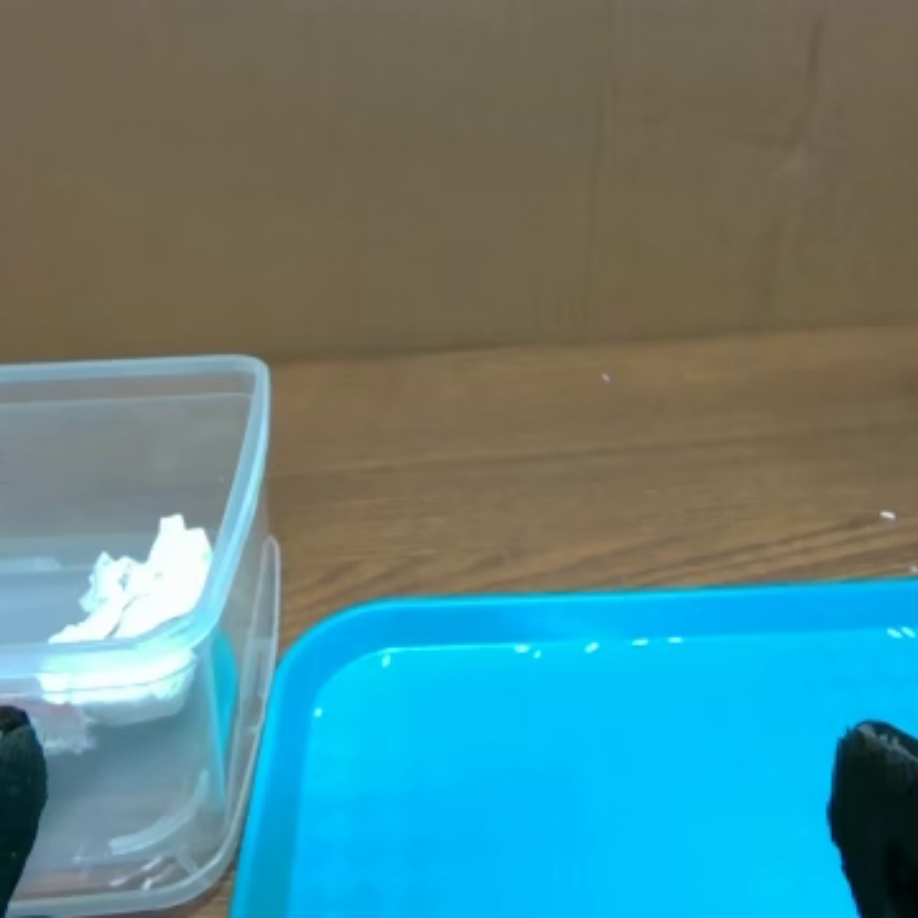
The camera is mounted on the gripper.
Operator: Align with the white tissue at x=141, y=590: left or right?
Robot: left
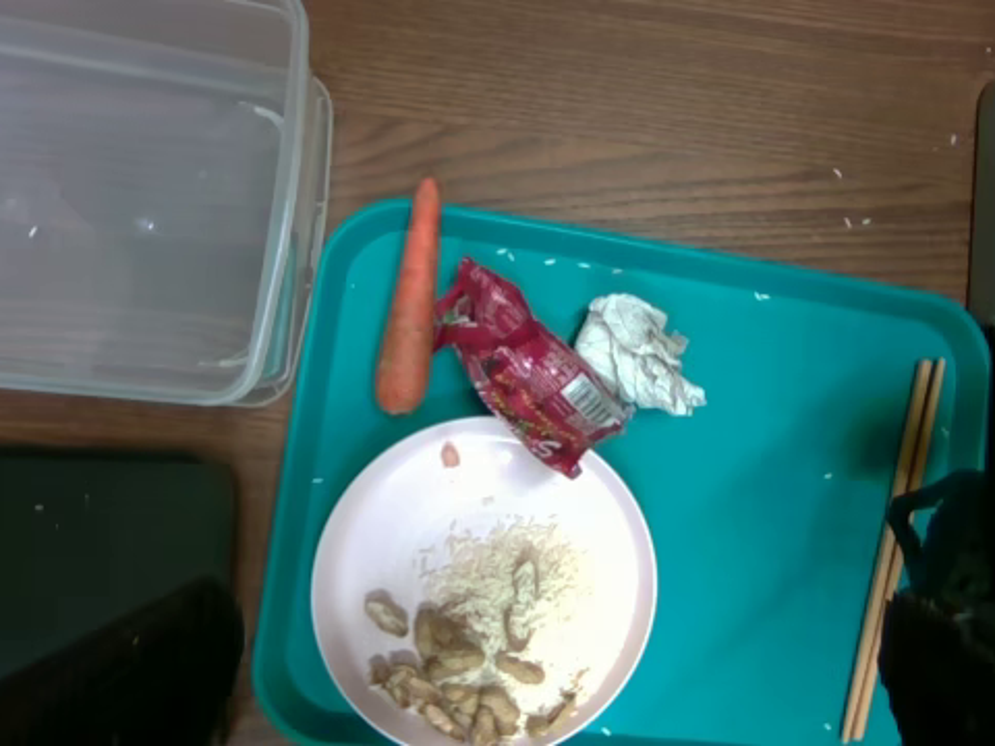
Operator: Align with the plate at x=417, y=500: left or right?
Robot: left
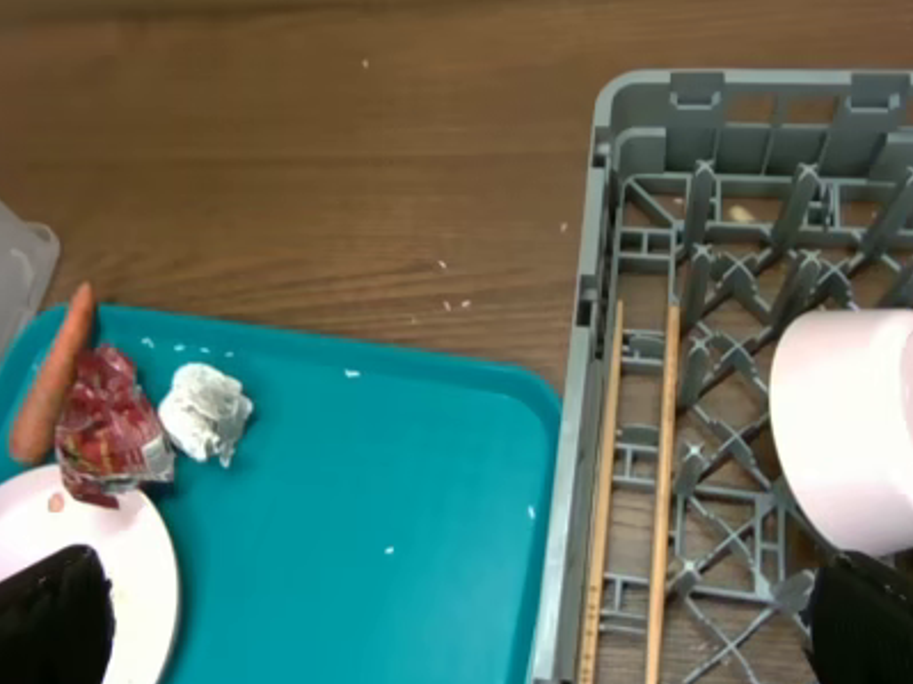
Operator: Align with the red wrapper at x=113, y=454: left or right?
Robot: left
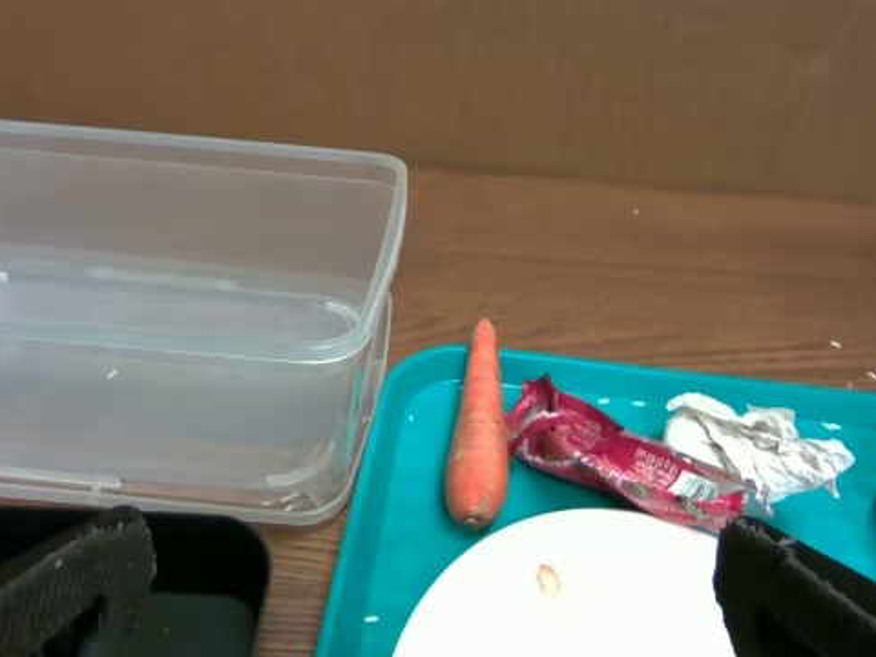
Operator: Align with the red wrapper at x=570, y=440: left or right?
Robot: right
